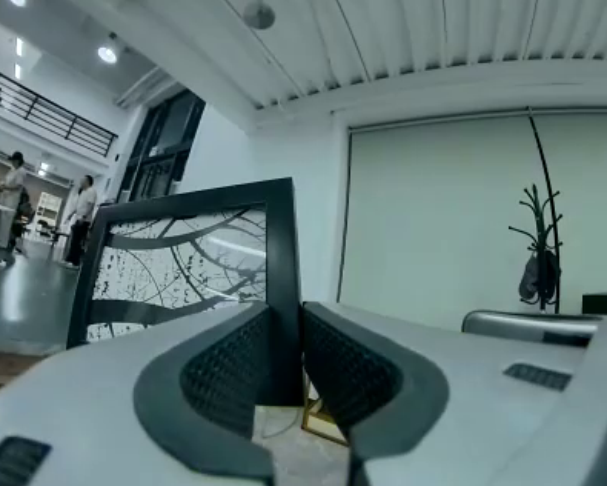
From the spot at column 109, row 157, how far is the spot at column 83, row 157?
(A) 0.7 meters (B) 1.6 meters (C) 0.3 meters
A
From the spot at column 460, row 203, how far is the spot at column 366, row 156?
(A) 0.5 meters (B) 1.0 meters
B
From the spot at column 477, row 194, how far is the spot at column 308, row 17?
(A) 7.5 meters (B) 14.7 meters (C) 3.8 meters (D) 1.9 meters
D
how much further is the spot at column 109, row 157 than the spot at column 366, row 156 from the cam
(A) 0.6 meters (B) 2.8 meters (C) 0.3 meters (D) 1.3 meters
B
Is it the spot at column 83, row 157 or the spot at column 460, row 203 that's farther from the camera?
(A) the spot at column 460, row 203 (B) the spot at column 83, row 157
B
